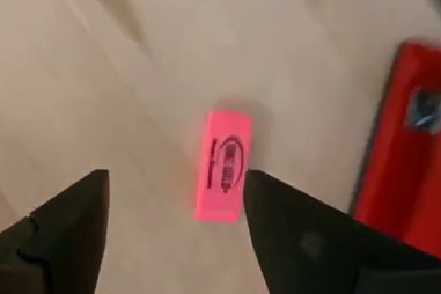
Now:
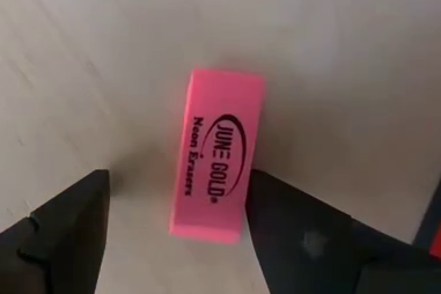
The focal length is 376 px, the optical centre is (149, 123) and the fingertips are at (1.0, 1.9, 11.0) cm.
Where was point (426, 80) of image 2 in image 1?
[338, 117]
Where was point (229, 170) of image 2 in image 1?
[234, 171]
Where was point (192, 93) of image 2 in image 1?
[211, 123]
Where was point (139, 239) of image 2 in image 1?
[174, 220]
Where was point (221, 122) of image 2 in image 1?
[228, 141]
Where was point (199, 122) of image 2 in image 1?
[215, 142]
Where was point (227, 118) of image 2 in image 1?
[232, 139]
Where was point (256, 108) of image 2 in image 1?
[248, 131]
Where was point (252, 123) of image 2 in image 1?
[247, 142]
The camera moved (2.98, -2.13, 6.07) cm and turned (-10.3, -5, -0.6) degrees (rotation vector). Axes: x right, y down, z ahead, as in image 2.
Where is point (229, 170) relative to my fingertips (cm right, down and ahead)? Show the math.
In image 1: (234, 171)
Lens distortion: small
With the camera's turn undone = (234, 171) rotated by (10.3, 5, 0.6) degrees = (268, 104)
Shift in y = 104 - 170 = -66 px
Pixels from centre = 104 - 123 = -19 px
Depth = (focal length · move down - pixels from centre · move ahead) / shift = (376 · (-2.13) - (-19) · 6.07) / (-66) = (-800.88 - (-115.33)) / (-66) = -685.55 / (-66) = 10.4 cm
Right of the camera = (x - centre x) · depth / focal length = (229 - 149) · 10.4 / 376 = 2.2 cm
Down from the camera = (y - centre y) · depth / focal length = (170 - 123) · 10.4 / 376 = 1.3 cm
From the fingertips = (right, down, depth) - fingertips = (2.2, 1.3, 10.4) - (1.0, 1.9, 11.0) = (1.2, -0.6, -0.6) cm
If I closed now, would that point be between the fingertips? yes
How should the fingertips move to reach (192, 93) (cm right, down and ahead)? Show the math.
In image 1: (211, 123)
Lens distortion: small
With the camera's turn undone = (211, 123) rotated by (10.3, 5, 0.6) degrees = (247, 55)
Shift in x = 247 - 192 = 55 px
Pixels from centre = 247 - 149 = 98 px
Depth = (focal length · move right - pixels from centre · move ahead) / shift = (376 · 2.98 - 98 · 6.07) / 55 = (1120.48 - 594.86) / 55 = 525.62 / 55 = 9.6 cm
Right of the camera = (x - centre x) · depth / focal length = (192 - 149) · 9.6 / 376 = 1.1 cm
Down from the camera = (y - centre y) · depth / focal length = (93 - 123) · 9.6 / 376 = -0.8 cm
From the fingertips = (right, down, depth) - fingertips = (1.1, -0.8, 9.6) - (1.0, 1.9, 11.0) = (0.1, -2.7, -1.4) cm
If I closed now, would that point be between the fingertips? no
